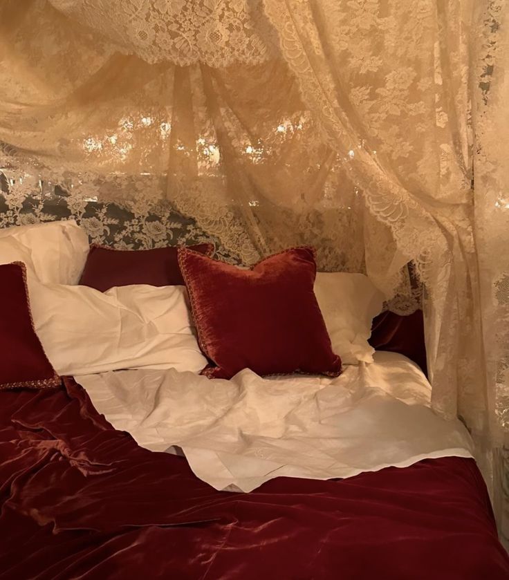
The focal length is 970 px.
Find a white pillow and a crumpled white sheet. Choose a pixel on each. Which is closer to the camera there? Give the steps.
White pillow: pixel (114, 328), depth ≈ 328.5 cm
Crumpled white sheet: pixel (283, 422), depth ≈ 283.3 cm
Comparison: 283.3 < 328.5
Answer: crumpled white sheet
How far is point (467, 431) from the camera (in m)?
2.793
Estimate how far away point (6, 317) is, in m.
3.074
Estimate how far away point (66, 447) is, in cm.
265.2
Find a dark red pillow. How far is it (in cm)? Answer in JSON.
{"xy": [258, 315], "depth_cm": 320.1}
